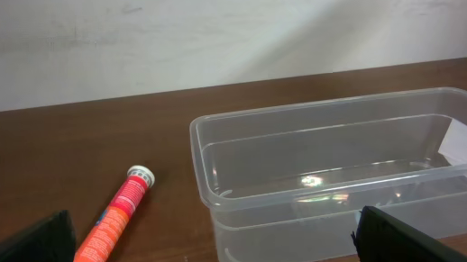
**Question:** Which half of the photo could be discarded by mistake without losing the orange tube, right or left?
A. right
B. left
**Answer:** A.

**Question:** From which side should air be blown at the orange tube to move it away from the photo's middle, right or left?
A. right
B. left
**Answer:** A.

